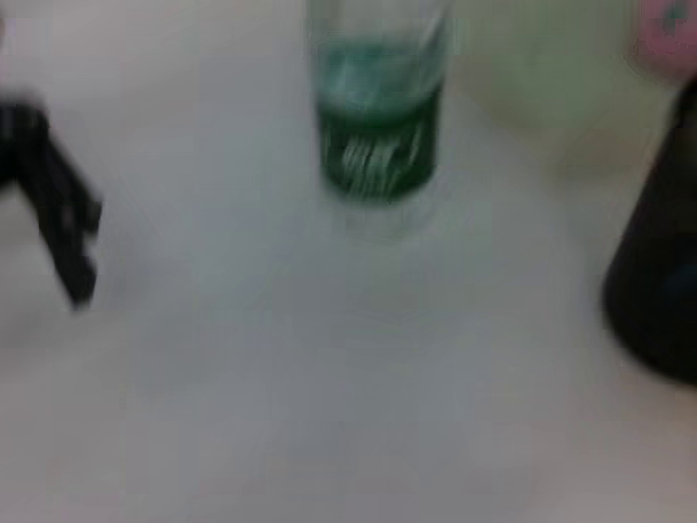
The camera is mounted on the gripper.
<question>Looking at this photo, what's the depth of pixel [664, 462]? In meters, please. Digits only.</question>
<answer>0.283</answer>
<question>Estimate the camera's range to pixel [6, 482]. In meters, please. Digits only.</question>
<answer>0.298</answer>
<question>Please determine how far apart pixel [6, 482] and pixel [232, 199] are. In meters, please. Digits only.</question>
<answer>0.173</answer>
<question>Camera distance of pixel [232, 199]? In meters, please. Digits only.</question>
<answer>0.381</answer>
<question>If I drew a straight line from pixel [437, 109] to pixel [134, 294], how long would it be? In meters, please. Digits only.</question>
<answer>0.174</answer>
